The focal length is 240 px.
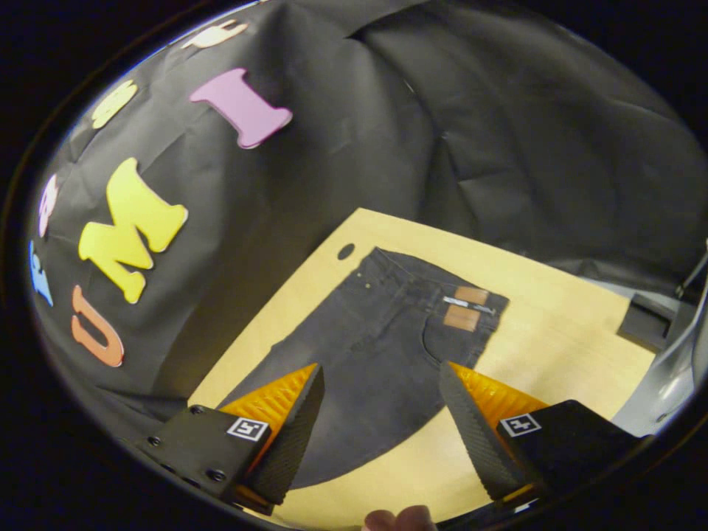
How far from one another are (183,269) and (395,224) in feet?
1.17

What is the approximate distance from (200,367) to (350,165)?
24.20 inches

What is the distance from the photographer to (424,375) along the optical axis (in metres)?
0.17

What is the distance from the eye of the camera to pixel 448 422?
0.14m

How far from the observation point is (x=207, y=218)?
304 mm

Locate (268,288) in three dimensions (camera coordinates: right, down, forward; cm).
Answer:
(-17.2, 5.1, 45.0)

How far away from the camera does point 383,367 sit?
199 millimetres

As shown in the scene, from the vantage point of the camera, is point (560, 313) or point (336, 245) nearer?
point (560, 313)

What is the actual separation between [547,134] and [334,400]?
66.6 cm

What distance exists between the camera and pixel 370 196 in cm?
48.1

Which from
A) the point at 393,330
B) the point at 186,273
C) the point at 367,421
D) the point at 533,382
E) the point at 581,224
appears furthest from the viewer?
the point at 581,224

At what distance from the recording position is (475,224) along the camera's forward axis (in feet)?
2.04

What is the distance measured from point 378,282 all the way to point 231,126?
33.5cm

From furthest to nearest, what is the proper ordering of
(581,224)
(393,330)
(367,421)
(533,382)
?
(581,224) → (393,330) → (367,421) → (533,382)

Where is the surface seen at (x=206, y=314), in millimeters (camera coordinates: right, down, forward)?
(-289, 104, 391)

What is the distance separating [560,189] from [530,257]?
28.5cm

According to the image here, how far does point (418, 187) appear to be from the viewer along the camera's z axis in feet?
1.70

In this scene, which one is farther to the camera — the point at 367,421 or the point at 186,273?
the point at 186,273

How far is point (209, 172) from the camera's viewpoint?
27.5 cm

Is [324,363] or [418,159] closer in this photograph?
[324,363]

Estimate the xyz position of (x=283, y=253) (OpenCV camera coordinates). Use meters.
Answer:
(-0.135, -0.026, 0.439)

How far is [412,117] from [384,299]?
492 millimetres

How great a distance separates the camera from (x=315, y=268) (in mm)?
425
